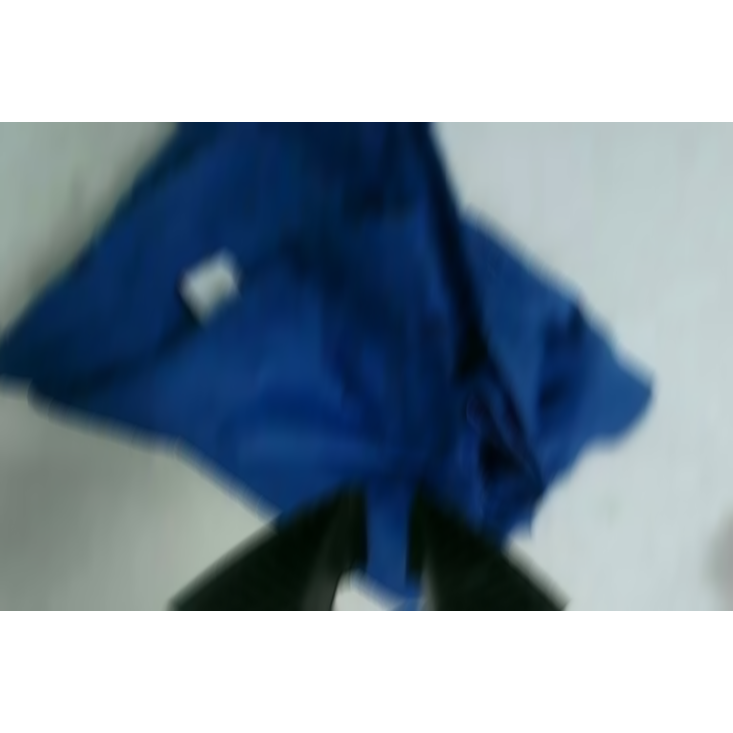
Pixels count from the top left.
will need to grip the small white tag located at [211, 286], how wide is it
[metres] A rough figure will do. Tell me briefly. Width-wise, the small white tag located at [211, 286] comes in at 0.02 metres.
